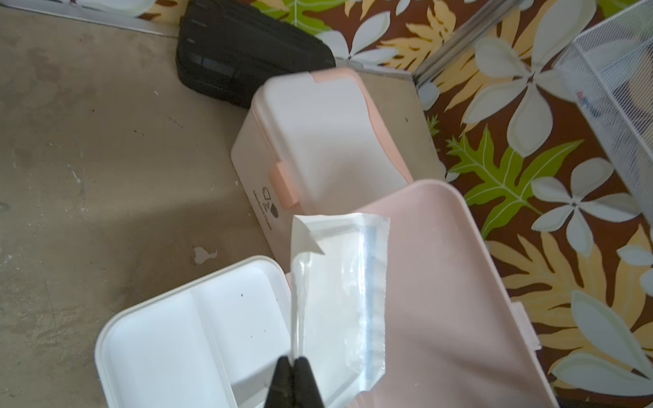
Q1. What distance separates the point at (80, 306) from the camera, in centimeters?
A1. 28.0 centimeters.

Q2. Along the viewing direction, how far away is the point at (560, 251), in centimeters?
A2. 58.7 centimeters.

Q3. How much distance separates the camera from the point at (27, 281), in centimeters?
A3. 26.3 centimeters.

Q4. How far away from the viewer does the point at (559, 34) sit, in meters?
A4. 0.580 meters.

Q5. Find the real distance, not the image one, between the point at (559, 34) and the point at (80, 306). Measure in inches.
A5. 32.7 inches.

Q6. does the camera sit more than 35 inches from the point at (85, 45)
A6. No.

